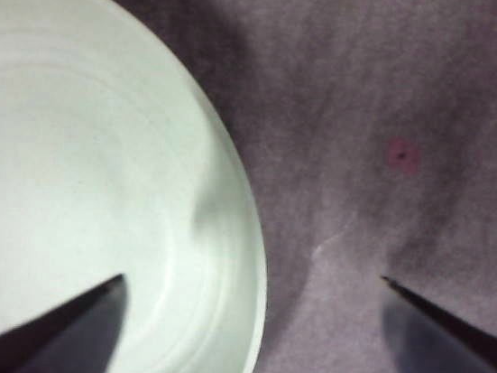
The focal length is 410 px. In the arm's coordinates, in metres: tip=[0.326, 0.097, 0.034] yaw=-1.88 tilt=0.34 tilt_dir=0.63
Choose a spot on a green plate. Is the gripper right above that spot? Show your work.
Green plate: at (72, 171)
Where the gripper would land: (268, 272)
Offset right in the image ≈ -0.084 m
Offset up in the image ≈ 0.033 m
Image right, in the arm's axes = (cos(yaw), sin(yaw)) = (cos(-1.88), sin(-1.88)) = (-0.304, -0.953)
Image up, in the arm's axes = (-sin(yaw), cos(yaw)) = (0.953, -0.304)
Move = offset right × image right + offset up × image up = -0.084 × (-0.304, -0.953) + 0.033 × (0.953, -0.304) = (0.057, 0.070) m
Target = tip + move = (0.326, 0.097) + (0.057, 0.070) = (0.383, 0.167) m
Distance to move = √(0.057² + 0.070²) = 0.090 m
Lined up (within 0.02 m)? 0.090 ≥ 0.02, so no
